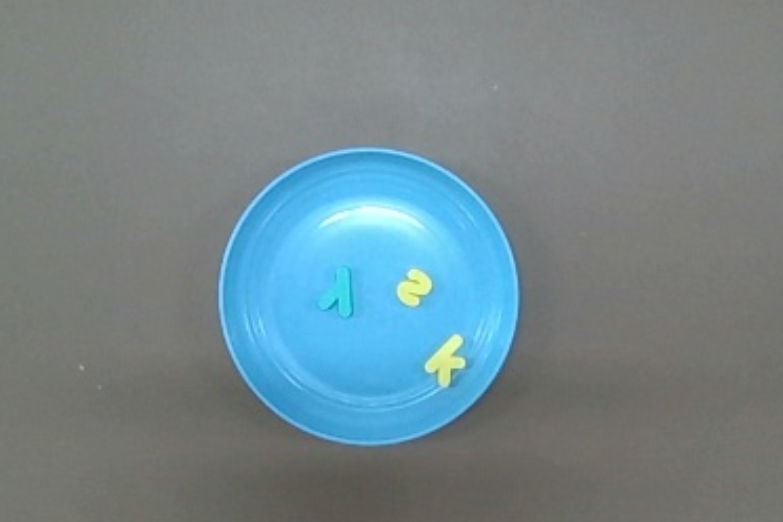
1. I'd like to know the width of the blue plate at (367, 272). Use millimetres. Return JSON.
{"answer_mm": 197}
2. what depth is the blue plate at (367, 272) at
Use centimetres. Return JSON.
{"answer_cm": 55.8}
